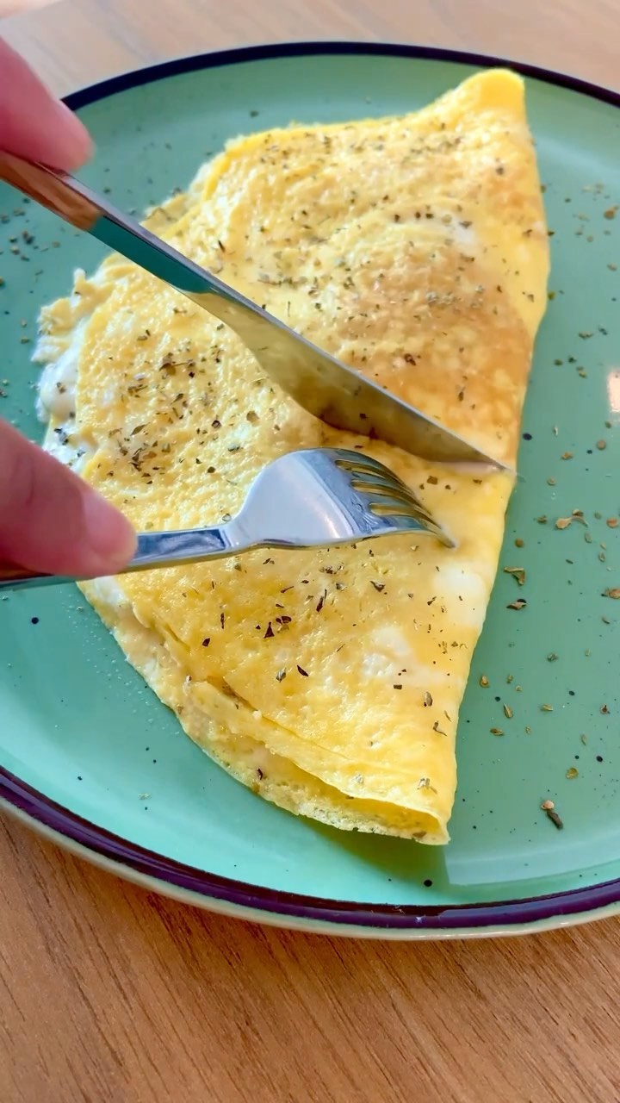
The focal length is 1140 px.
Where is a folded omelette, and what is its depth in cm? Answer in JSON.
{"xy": [213, 418], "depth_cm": 29.2}
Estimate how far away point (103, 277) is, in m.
0.328
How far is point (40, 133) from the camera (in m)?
0.240
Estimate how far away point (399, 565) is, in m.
0.268
